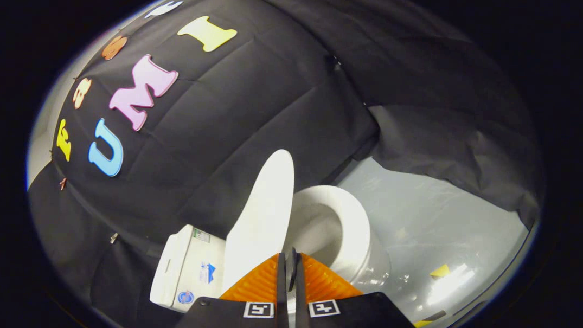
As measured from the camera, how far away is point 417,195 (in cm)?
62.1

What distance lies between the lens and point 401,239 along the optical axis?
1.744 ft

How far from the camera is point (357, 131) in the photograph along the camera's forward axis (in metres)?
1.018

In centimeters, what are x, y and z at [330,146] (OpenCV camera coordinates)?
(22.6, -12.3, 100.9)

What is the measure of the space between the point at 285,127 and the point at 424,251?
90.3 centimetres

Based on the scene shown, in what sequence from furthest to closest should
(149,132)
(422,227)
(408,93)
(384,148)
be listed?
1. (384,148)
2. (149,132)
3. (408,93)
4. (422,227)

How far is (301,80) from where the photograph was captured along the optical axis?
30.80 inches

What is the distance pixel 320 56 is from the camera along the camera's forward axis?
73.1cm

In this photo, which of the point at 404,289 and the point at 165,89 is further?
the point at 165,89

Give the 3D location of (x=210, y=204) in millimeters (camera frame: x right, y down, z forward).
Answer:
(-488, 267, 939)

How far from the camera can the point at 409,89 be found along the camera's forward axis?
1.782 feet

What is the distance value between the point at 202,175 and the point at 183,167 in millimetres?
118

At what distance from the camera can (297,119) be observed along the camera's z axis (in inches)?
34.37

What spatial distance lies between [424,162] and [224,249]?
1.006m

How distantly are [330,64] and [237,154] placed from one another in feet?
2.438

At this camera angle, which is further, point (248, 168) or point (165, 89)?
point (248, 168)

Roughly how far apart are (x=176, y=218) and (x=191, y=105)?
0.800 m

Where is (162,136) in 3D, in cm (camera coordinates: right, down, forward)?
(-63.7, -17.7, 68.6)

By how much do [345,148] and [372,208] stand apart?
46.4 cm

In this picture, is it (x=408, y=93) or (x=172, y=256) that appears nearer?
(x=172, y=256)

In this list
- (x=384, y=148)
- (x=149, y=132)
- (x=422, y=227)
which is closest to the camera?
(x=422, y=227)

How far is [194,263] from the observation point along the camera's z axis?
411 mm

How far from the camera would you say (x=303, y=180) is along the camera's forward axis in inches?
41.82
